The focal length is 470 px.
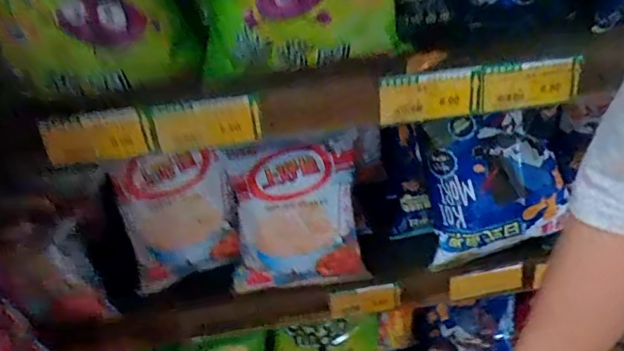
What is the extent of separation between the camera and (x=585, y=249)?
0.335 meters

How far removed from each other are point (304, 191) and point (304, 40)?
205 millimetres

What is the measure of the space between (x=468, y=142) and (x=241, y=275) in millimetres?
295

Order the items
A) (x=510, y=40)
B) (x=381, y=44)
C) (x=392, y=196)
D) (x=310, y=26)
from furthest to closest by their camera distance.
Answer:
(x=392, y=196)
(x=510, y=40)
(x=381, y=44)
(x=310, y=26)

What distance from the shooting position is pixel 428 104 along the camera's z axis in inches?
16.05

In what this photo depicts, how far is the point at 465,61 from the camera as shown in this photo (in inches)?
19.75

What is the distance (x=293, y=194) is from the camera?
523 millimetres

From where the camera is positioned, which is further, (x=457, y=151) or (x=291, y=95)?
(x=457, y=151)

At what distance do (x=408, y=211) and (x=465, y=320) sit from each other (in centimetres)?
23.2

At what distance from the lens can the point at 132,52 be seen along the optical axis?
35.6 centimetres

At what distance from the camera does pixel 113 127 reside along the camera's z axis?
0.389 metres

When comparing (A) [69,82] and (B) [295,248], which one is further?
(B) [295,248]

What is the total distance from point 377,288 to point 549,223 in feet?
0.699

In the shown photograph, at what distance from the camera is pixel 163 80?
0.380 m

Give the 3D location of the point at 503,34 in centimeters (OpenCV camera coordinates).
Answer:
(19.5, -14.3, 48.1)

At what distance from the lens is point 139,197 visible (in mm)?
529

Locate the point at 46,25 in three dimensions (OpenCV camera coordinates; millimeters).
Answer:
(-181, -102, 324)

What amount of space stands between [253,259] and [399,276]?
18.3cm

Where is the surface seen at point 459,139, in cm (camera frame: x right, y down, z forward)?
(15.3, -3.8, 49.1)

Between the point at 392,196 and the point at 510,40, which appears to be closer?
the point at 510,40

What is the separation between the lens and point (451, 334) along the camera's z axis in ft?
2.368

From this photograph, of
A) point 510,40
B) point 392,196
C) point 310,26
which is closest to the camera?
point 310,26

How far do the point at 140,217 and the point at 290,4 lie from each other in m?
0.319
